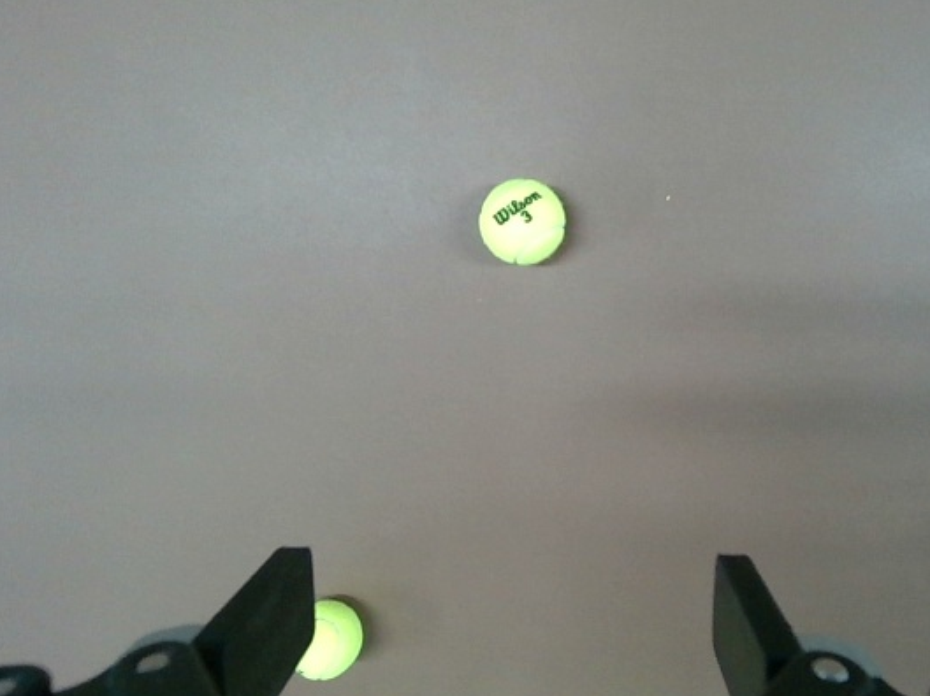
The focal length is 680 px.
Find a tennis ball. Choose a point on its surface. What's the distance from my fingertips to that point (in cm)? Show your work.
Where the fingertips would meet: at (514, 591), depth ~ 16.4 cm
Tennis ball: at (523, 220), depth ~ 52.2 cm
Ahead = object depth - fingertip depth = 52.2 - 16.4 = 35.8 cm
Right of the fingertips ~ -1.6 cm
Down from the fingertips ~ -14.9 cm
Total distance = sqrt(ahead**2 + right**2 + down**2) = sqrt(35.8**2 + (-1.6)**2 + (-14.9)**2) = 38.8 cm
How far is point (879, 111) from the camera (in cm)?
55.6
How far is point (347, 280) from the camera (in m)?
0.60
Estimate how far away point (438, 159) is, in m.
0.58
